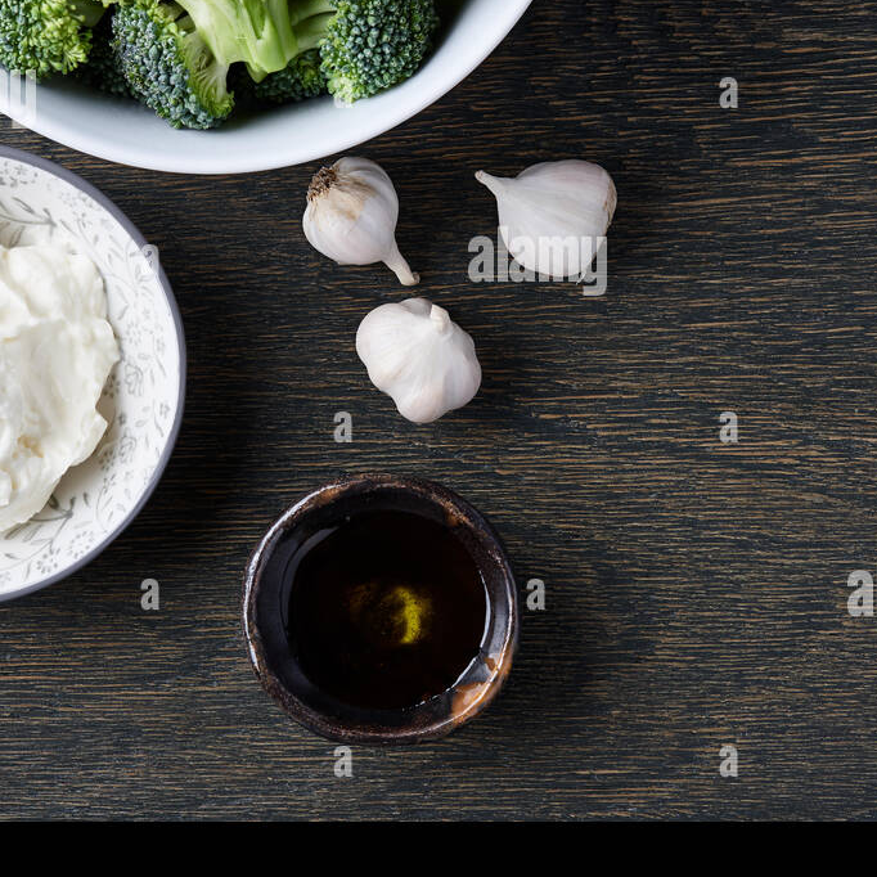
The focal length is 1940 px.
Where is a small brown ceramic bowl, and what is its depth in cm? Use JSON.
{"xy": [275, 612], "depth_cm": 57.7}
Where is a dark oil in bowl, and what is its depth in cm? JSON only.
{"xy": [386, 608], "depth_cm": 59.1}
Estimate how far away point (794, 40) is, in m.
0.60
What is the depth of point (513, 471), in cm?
60.2
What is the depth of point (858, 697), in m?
0.61
